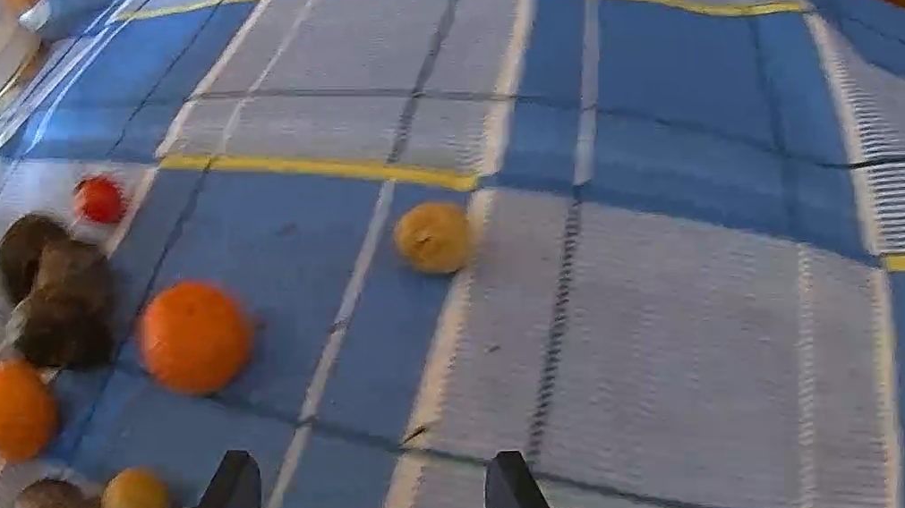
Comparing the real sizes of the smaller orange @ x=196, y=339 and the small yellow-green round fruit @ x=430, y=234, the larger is the smaller orange.
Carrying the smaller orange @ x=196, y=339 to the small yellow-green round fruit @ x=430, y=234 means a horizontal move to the right in the frame.
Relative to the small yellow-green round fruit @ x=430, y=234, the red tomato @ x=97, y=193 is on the left in the image.
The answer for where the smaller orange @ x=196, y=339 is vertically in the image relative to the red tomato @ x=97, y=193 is down.
